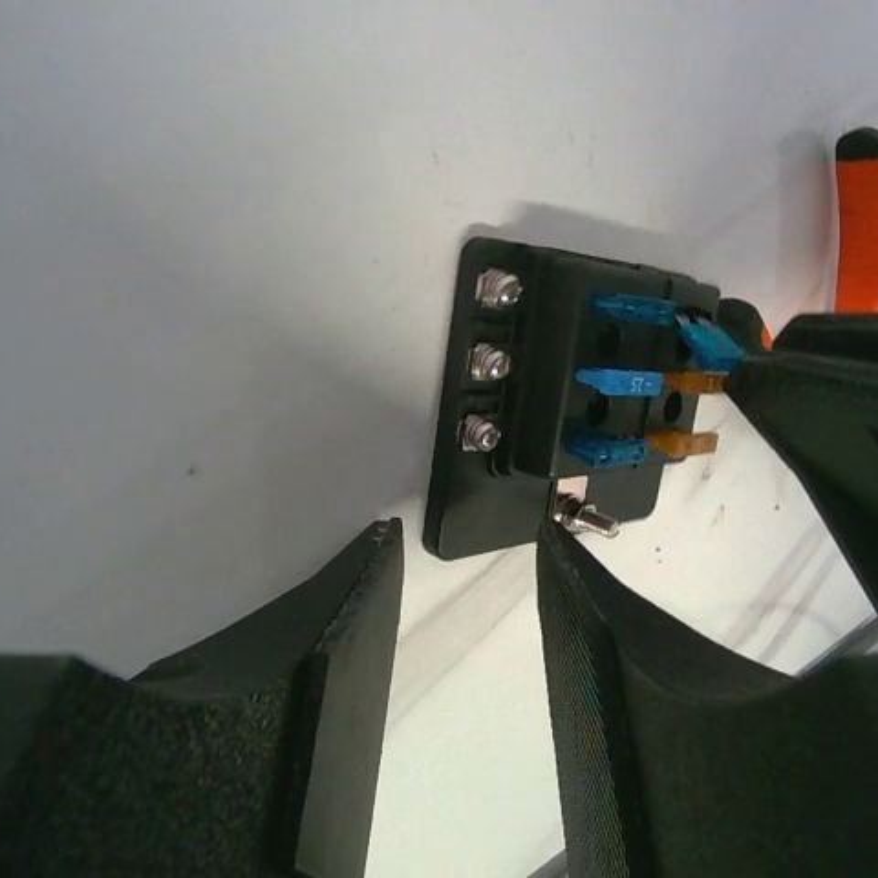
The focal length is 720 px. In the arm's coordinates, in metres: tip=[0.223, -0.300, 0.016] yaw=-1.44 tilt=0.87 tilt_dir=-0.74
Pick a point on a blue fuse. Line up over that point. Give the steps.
Blue fuse: pixel (617, 383)
Where the gripper would land: (408, 512)
Gap right in the picture: about 0.037 m
Gap up in the picture: about 0.027 m
Picture right, in the arm's axes = (cos(yaw), sin(yaw)) = (cos(-1.44), sin(-1.44)) = (0.130, -0.991)
Picture up, in the arm's axes = (-sin(yaw), cos(yaw)) = (0.991, 0.130)
Move = gap right * picture right + gap up * picture up = 0.037 * (0.130, -0.991) + 0.027 * (0.991, 0.130) = (0.032, -0.033) m
Goal = tip + move = (0.223, -0.300) + (0.032, -0.033) = (0.255, -0.333) m
Distance to move = sqrt(0.032^2 + (-0.033)^2) = 0.046 m
Already lined up (within 0.02 m)? 0.046 >= 0.02, so no
